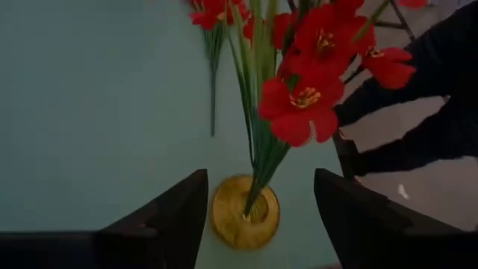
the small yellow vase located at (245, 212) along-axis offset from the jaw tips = 8.0 cm.
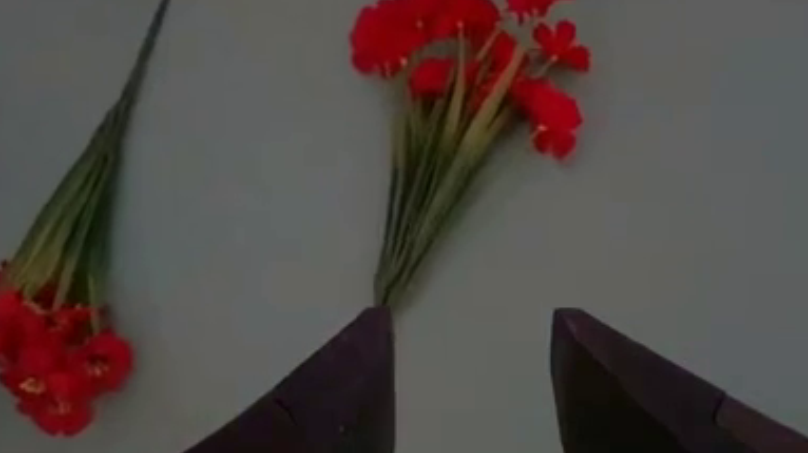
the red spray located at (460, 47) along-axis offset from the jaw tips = 26.9 cm.
